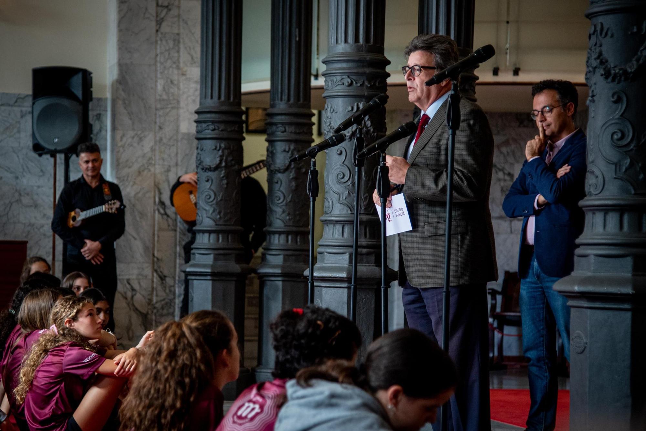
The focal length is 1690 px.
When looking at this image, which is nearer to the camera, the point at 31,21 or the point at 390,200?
the point at 390,200

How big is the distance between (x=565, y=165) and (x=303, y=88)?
5398 mm

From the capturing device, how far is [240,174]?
1248 centimetres

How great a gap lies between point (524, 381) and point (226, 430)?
10.5 m

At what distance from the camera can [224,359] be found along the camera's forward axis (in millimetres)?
5137

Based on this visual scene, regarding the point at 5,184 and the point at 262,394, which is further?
the point at 5,184

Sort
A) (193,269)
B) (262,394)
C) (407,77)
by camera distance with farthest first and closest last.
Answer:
(193,269)
(407,77)
(262,394)

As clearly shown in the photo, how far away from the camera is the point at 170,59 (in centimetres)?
1681

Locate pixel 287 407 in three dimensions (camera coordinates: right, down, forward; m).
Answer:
(-0.08, 0.42, 3.67)

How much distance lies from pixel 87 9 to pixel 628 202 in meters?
13.0

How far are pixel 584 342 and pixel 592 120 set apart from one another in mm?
789

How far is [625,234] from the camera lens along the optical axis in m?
5.86

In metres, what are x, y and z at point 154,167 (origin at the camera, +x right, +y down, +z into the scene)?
(-1.67, -0.48, 16.67)

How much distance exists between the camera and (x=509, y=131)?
18.2 m

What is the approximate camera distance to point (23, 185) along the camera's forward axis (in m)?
17.6

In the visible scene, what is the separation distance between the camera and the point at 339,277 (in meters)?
8.44

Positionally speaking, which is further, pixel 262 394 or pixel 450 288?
pixel 450 288

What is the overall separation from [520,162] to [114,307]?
4689mm

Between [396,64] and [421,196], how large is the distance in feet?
30.5

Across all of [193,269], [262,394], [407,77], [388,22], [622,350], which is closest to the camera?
[262,394]

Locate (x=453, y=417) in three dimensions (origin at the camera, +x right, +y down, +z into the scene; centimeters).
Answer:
(52, 80, 669)

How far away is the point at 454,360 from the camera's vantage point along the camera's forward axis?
6578 millimetres

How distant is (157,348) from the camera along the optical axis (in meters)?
5.00
